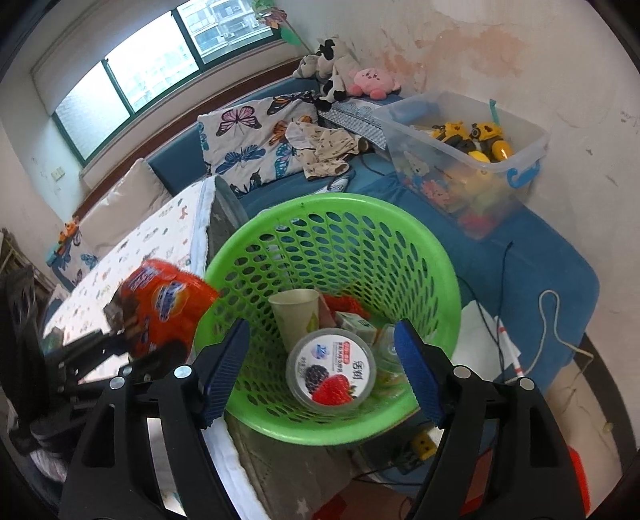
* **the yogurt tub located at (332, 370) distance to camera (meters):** 0.228
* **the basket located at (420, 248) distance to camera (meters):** 0.249
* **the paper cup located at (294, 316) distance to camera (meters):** 0.322
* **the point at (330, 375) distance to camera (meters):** 0.225
